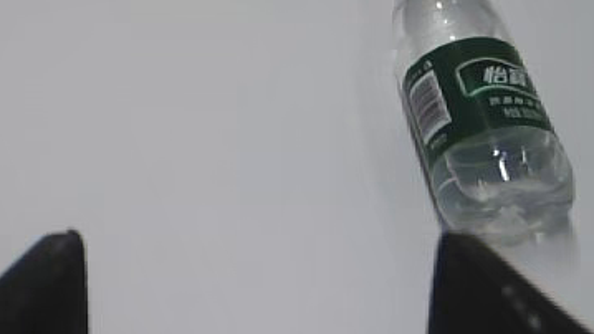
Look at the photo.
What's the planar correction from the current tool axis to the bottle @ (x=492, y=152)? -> right 10.6 cm, down 8.3 cm
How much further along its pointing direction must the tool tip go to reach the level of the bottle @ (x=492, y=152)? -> 21.8 cm
